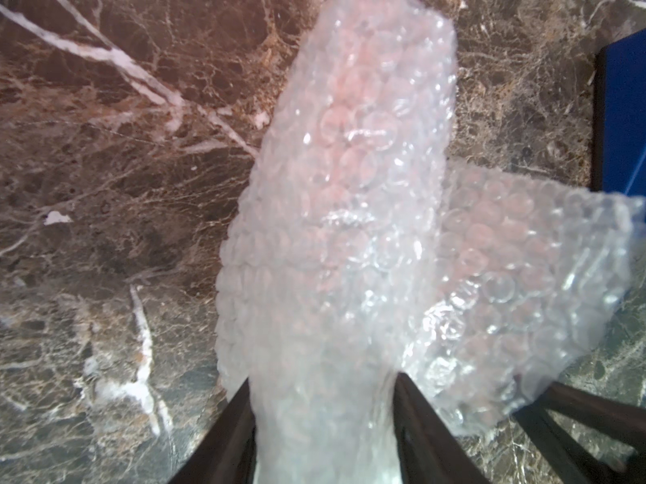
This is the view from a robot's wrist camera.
Q: Can you tell me whether the spot at pixel (248, 449) or the spot at pixel (5, 446) is closer to the camera?
[1] the spot at pixel (248, 449)
[2] the spot at pixel (5, 446)
A: 1
Q: how about the spot at pixel (454, 126), is it farther than 5 inches from the camera
[1] No
[2] Yes
A: 2
Q: The spot at pixel (5, 446) is how far from the spot at pixel (248, 449)?
[1] 4.7 inches
[2] 9.0 inches
A: 1
Q: From the camera, how far is the spot at pixel (200, 153)?
[1] 16.4 inches
[2] 9.3 inches
[3] 28.8 inches
[4] 5.3 inches
A: 4
Q: Out of the spot at pixel (510, 114) and the spot at pixel (229, 202), which is closer in?
[1] the spot at pixel (510, 114)
[2] the spot at pixel (229, 202)
A: 2
Q: The spot at pixel (165, 226) — depth?
[1] 5.2 inches
[2] 2.8 inches
A: 1
